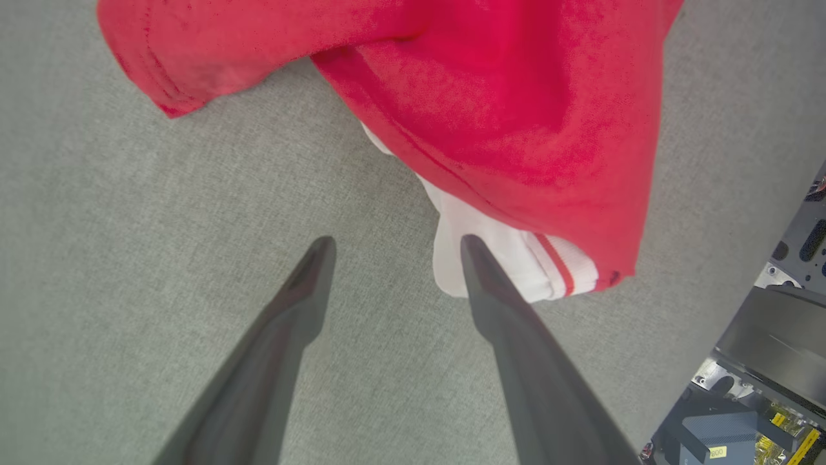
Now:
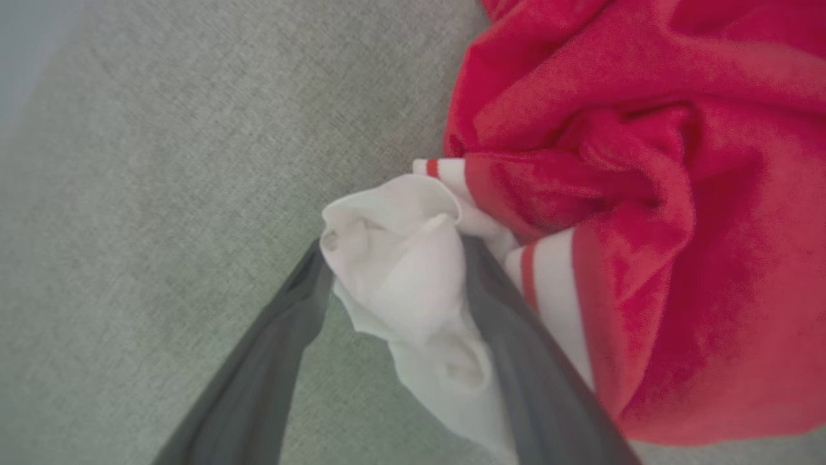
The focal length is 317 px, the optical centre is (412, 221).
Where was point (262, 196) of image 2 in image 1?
[66, 96]
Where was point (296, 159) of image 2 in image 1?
[79, 66]
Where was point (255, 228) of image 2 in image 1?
[65, 117]
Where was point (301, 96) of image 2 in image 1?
[77, 29]
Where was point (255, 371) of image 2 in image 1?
on the gripper
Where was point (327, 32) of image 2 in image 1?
out of view
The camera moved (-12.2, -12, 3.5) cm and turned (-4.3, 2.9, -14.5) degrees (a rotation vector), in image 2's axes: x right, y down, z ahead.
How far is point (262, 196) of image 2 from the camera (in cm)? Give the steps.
In image 1: (66, 96)
Lens distortion: too large to triangulate
Depth by eye ≈ 11.3 cm
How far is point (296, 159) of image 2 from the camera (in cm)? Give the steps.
In image 1: (79, 66)
Lens distortion: too large to triangulate
Depth by eye ≈ 11.1 cm
